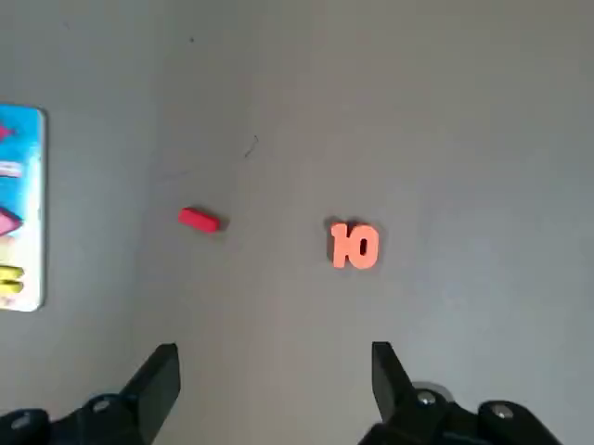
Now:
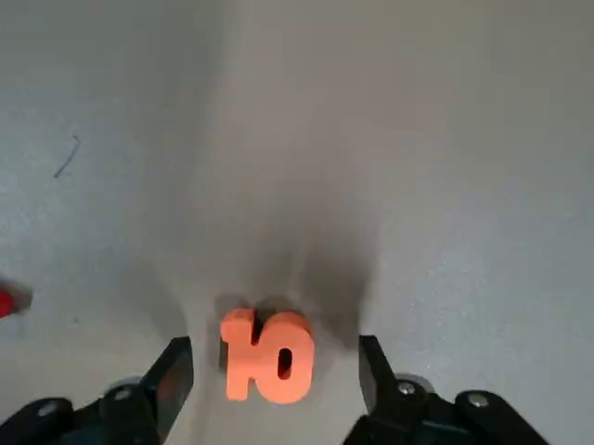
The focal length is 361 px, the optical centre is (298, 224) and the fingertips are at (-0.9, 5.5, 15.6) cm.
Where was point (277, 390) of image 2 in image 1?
[359, 261]
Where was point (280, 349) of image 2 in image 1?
[361, 239]
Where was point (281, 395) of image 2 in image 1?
[362, 263]
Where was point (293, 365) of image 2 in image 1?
[368, 247]
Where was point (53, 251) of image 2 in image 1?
[241, 196]
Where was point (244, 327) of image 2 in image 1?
[343, 228]
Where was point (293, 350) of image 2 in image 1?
[368, 239]
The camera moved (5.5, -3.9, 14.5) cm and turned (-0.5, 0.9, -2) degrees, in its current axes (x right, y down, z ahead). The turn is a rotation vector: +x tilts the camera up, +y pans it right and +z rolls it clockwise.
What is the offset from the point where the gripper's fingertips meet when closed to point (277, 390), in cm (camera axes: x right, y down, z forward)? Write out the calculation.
Same point in image 1: (359, 261)
Lens distortion: small
Corrected for the turn = (359, 261) rotated by (0.5, -0.9, 2) degrees = (352, 260)
Shift in y = 260 - 390 = -130 px
Pixels from centre = 260 - 224 = 36 px
Depth = (focal length · move down - pixels from centre · move ahead) / shift = (361 · (-3.9) - 36 · 14.5) / (-130) = (-1407.9 - 522) / (-130) = -1929.9 / (-130) = 14.8 cm
Right of the camera = (x - centre x) · depth / focal length = (277 - 298) · 14.8 / 361 = -0.9 cm
Down from the camera = (y - centre y) · depth / focal length = (390 - 224) · 14.8 / 361 = 6.8 cm
Offset = (right, down, depth) - fingertips = (-0.9, 6.8, 14.8) - (-0.9, 5.5, 15.6) = (0.0, 1.3, -0.8) cm
Between the fingers? maybe
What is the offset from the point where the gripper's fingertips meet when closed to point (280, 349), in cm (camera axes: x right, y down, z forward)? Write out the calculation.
Same point in image 1: (361, 239)
Lens distortion: small
Corrected for the turn = (361, 239) rotated by (0.5, -0.9, 2) degrees = (355, 238)
Shift in y = 238 - 349 = -111 px
Pixels from centre = 238 - 224 = 14 px
Depth = (focal length · move down - pixels from centre · move ahead) / shift = (361 · (-3.9) - 14 · 14.5) / (-111) = (-1407.9 - 203) / (-111) = -1610.9 / (-111) = 14.5 cm
Right of the camera = (x - centre x) · depth / focal length = (280 - 298) · 14.5 / 361 = -0.7 cm
Down from the camera = (y - centre y) · depth / focal length = (349 - 224) · 14.5 / 361 = 5.0 cm
Offset = (right, down, depth) - fingertips = (-0.7, 5.0, 14.5) - (-0.9, 5.5, 15.6) = (0.2, -0.5, -1.1) cm
Between the fingers? yes
